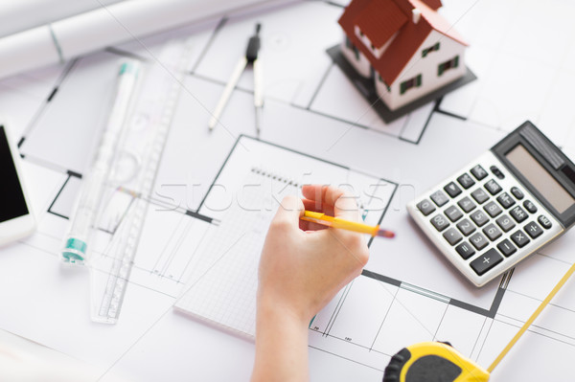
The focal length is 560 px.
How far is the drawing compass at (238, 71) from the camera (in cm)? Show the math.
Edges: (259, 23), (209, 131)
Actual size parallel to the image plane ≈ 18.3 cm
Size in pixels = √((259 − 209)² + (131 − 23)²) = 119 px
Distance = focal length × actual size ÷ size in pixels = 560 × 18.3 ÷ 119 = 86.1 cm
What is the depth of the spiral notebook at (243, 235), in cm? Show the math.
Edges: (307, 155), (248, 339)
Actual size parallel to the image plane ≈ 26.2 cm
Size in pixels = √((307 − 248)² + (339 − 155)²) = 193 px
Distance = focal length × actual size ÷ size in pixels = 560 × 26.2 ÷ 193 = 76.0 cm
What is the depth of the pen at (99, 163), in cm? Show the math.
Edges: (130, 60), (71, 263)
Actual size parallel to the image plane ≈ 30.2 cm
Size in pixels = √((130 − 71)² + (263 − 60)²) = 211 px
Distance = focal length × actual size ÷ size in pixels = 560 × 30.2 ÷ 211 = 80.2 cm
